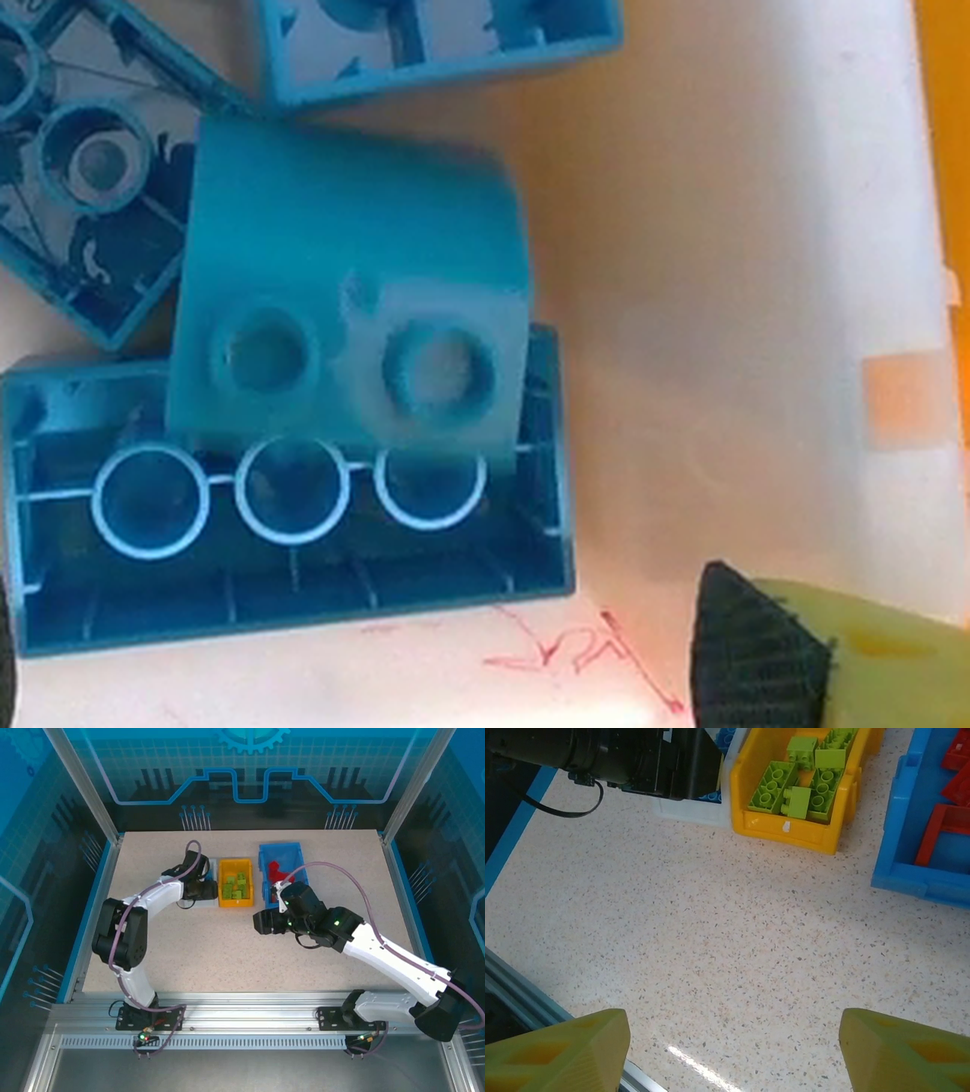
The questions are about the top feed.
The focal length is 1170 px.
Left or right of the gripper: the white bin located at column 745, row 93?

Pretty sure it's right.

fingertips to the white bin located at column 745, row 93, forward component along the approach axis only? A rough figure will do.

Something like 0.02 meters.

